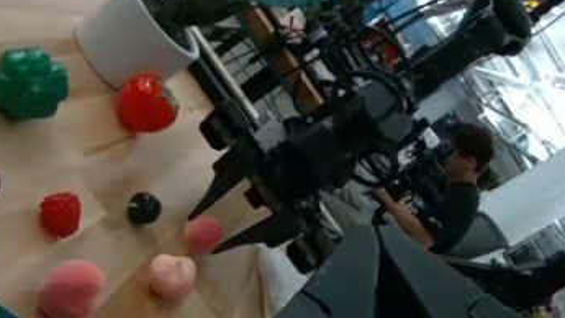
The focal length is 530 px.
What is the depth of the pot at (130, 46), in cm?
48.6
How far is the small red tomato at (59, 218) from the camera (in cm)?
32.8
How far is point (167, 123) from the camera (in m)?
0.495
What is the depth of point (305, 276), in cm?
63.3
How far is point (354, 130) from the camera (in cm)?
50.2
